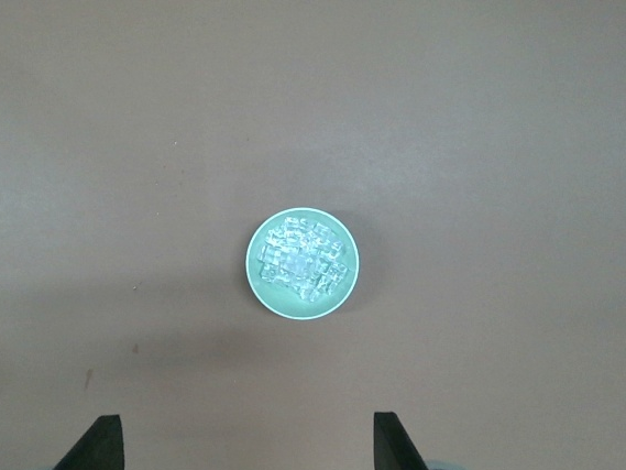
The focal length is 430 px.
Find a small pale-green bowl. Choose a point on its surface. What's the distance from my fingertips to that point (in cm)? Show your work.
Where the fingertips would meet: pixel (248, 421), depth: about 16.4 cm
Small pale-green bowl: pixel (253, 265), depth: about 53.3 cm
Forward = object depth - fingertip depth = 53.3 - 16.4 = 36.9 cm
Right of the fingertips: about -1.8 cm
Down from the fingertips: about -6.0 cm
Distance = sqrt(forward^2 + right^2 + down^2) = sqrt(36.9^2 + (-1.8)^2 + (-6.0)^2) = 37.4 cm
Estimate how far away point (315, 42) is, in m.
0.524
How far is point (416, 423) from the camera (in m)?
0.579
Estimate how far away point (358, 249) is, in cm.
55.3
